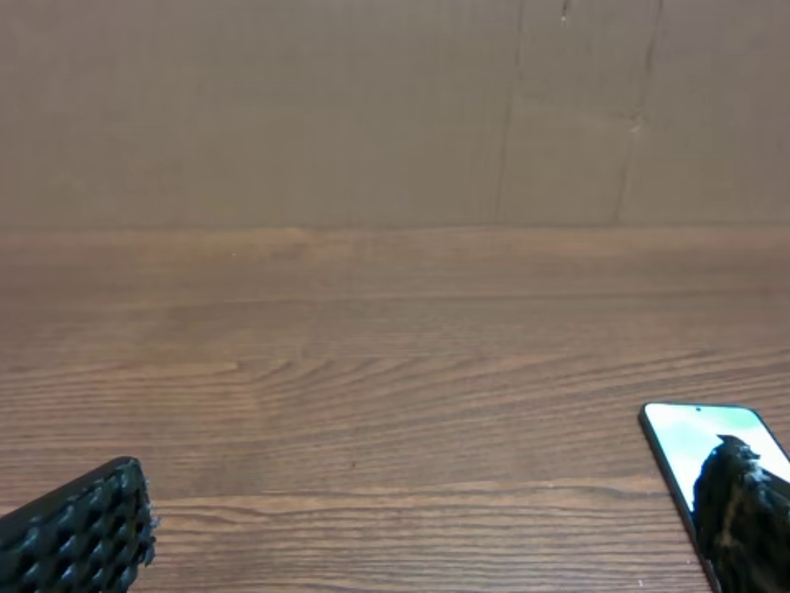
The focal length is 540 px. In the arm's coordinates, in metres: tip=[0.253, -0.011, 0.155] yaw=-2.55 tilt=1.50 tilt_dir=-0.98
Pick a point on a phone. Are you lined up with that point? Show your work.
Phone: pixel (683, 427)
Spot straight below the gripper: below the picture
Offset right in the picture ≈ 0.177 m
Offset up in the picture ≈ 0.182 m
Picture right, in the arm's axes = (cos(yaw), sin(yaw)) = (cos(-2.55), sin(-2.55)) = (-0.830, -0.558)
Picture up, in the arm's axes = (-sin(yaw), cos(yaw)) = (0.558, -0.830)
Move = offset right × picture right + offset up × picture up = 0.177 × (-0.830, -0.558) + 0.182 × (0.558, -0.830) = (-0.045, -0.250) m
New position = tip + move = (0.253, -0.011) + (-0.045, -0.250) = (0.208, -0.261) m
Length of the move = √((-0.045)² + (-0.250)²) = 0.254 m
Lined up (within 0.02 m)? 0.254 ≥ 0.02, so no
